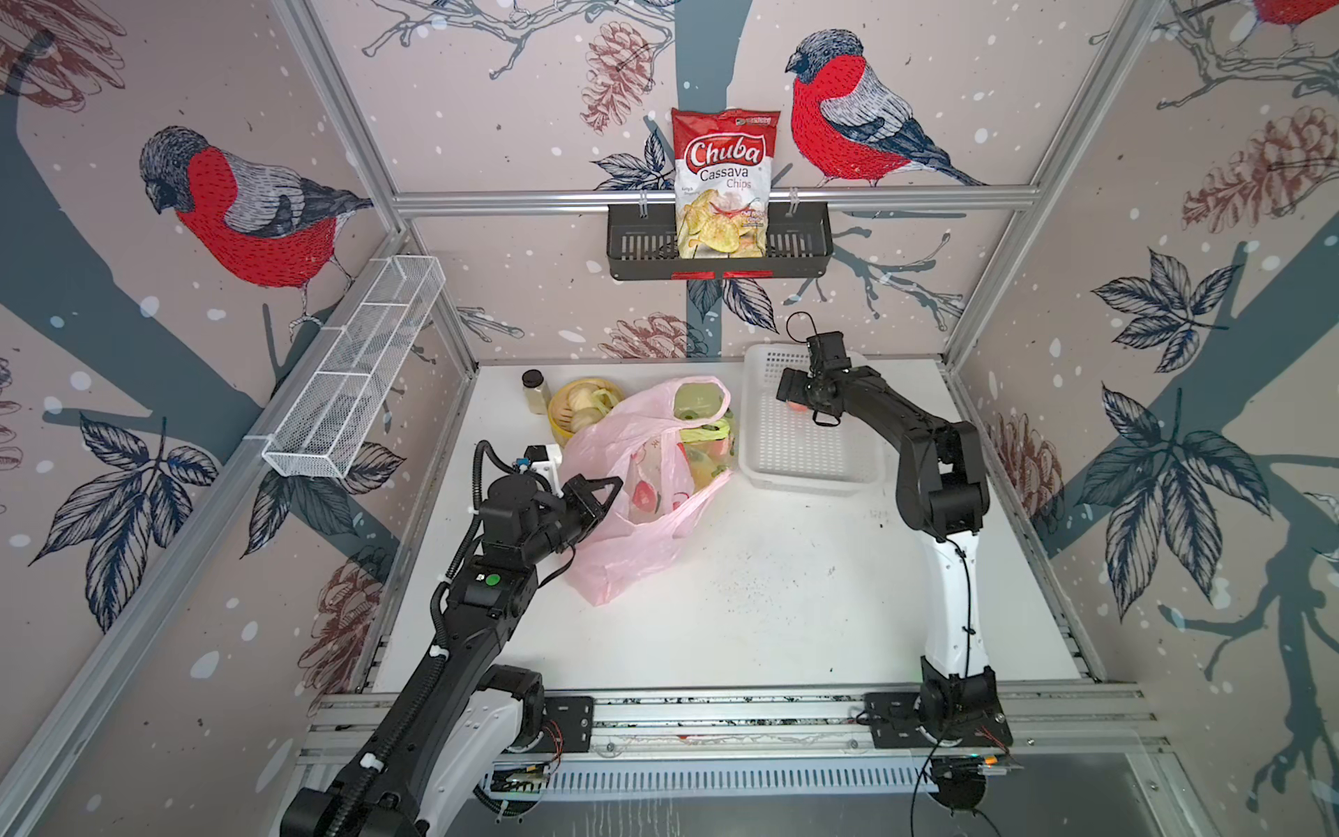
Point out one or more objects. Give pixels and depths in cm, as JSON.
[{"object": "spice jar pale contents", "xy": [534, 383], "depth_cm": 106.3}, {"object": "white wire mesh basket", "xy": [352, 363], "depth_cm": 80.0}, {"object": "Chuba cassava chips bag", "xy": [723, 204], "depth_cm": 87.0}, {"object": "black wire shelf basket", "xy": [642, 240], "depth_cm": 95.8}, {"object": "horizontal aluminium rail", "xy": [895, 198], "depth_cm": 95.5}]
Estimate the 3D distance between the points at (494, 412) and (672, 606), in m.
0.587
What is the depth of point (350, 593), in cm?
84.6
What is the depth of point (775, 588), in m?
0.883
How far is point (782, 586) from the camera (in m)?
0.884
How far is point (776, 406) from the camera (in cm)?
114.2
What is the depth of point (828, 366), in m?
0.872
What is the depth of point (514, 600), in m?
0.569
